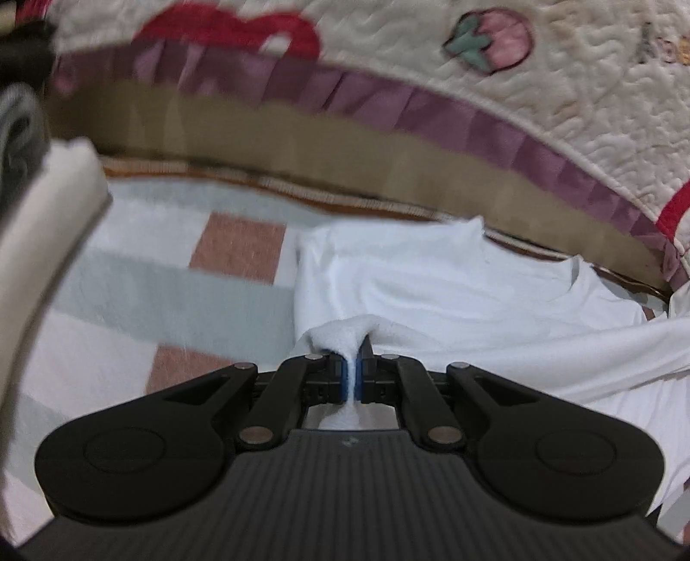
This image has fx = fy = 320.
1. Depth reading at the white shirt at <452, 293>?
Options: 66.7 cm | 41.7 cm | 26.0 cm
26.0 cm
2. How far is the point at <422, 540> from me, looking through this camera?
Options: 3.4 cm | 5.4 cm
3.4 cm
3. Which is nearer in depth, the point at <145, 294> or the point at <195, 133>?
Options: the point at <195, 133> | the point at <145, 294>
the point at <145, 294>
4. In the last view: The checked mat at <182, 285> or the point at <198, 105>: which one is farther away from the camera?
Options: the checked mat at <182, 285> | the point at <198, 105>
the point at <198, 105>
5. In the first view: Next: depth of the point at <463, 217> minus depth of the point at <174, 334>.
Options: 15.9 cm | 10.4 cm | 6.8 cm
15.9 cm
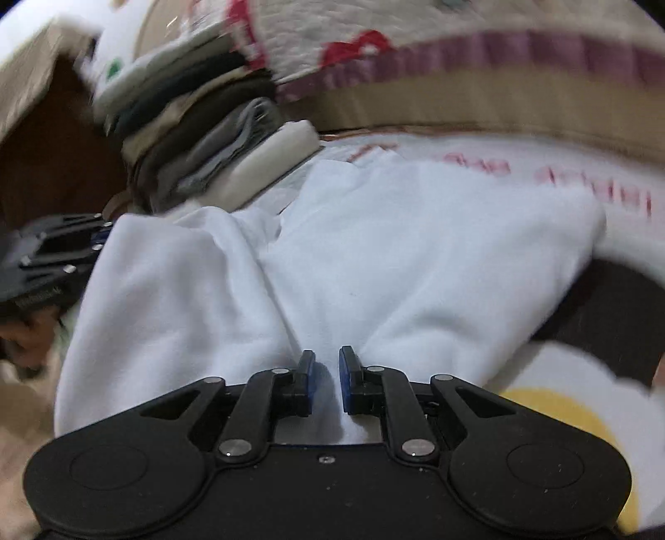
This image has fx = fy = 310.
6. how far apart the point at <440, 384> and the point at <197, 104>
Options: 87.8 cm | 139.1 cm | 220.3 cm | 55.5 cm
55.5 cm
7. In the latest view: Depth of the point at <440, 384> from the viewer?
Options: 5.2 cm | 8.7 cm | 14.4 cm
8.7 cm
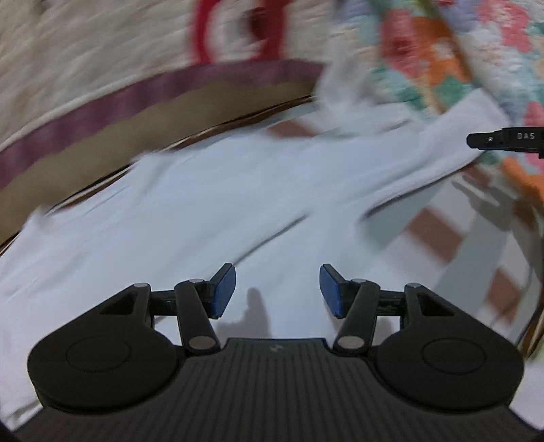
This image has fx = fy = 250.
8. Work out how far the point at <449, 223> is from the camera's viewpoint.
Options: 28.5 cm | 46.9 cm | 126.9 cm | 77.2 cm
28.5 cm
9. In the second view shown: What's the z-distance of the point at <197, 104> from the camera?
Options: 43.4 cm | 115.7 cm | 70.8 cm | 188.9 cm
43.4 cm
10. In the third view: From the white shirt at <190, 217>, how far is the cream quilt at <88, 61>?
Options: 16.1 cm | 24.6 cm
24.6 cm
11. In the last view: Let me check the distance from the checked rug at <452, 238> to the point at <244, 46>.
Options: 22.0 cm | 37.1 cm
37.1 cm
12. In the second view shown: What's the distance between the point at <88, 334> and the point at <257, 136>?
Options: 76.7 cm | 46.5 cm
46.5 cm
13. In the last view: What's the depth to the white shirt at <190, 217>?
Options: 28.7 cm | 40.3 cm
28.7 cm
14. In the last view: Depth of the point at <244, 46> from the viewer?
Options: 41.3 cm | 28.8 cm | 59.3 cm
28.8 cm
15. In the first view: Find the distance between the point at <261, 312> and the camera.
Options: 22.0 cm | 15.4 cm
22.0 cm
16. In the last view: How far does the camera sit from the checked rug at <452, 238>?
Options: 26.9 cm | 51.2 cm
26.9 cm
